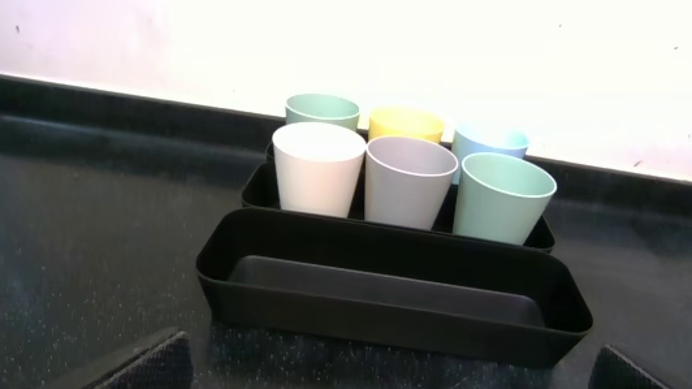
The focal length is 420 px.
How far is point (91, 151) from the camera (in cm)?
47.8
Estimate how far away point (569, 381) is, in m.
0.287
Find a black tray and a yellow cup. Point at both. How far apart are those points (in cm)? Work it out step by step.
Black tray: at (435, 259), depth ≈ 34.4 cm
Yellow cup: at (406, 116), depth ≈ 45.1 cm
Difference in the image plane ≈ 14.7 cm
Depth difference = 45.1 - 34.4 = 10.7 cm
Distance = sqrt(difference in the image plane^2 + depth difference^2) = sqrt(14.7^2 + 10.7^2) = 18.2 cm
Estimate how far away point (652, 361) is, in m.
0.314
